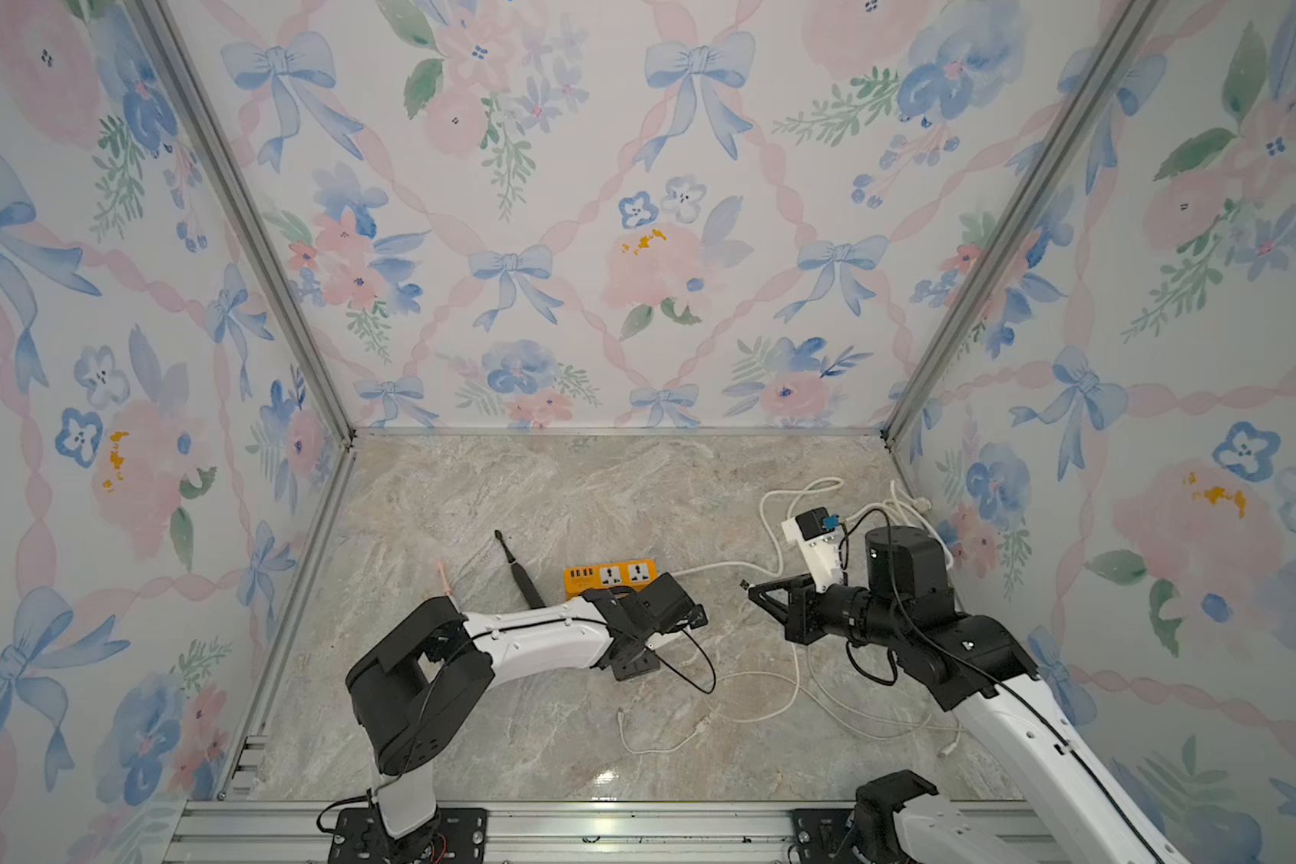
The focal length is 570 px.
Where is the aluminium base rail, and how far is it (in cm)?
(773, 862), 74.2 cm
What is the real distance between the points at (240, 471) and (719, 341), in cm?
86.3
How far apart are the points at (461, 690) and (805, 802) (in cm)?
59.6
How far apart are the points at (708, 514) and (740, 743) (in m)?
0.416
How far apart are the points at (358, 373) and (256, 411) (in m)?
0.235
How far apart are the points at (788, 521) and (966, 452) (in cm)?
59.1
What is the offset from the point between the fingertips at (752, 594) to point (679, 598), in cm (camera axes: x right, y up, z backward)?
-9.8, 0.0, 3.3
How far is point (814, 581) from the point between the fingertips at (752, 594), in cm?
10.6
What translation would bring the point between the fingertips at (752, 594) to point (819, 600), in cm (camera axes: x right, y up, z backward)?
4.9, 0.9, 9.4
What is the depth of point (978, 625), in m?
0.525
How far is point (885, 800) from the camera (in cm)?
65.6
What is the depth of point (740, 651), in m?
0.930
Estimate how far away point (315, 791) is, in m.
0.796
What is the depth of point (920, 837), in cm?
61.0
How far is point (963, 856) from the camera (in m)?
0.558
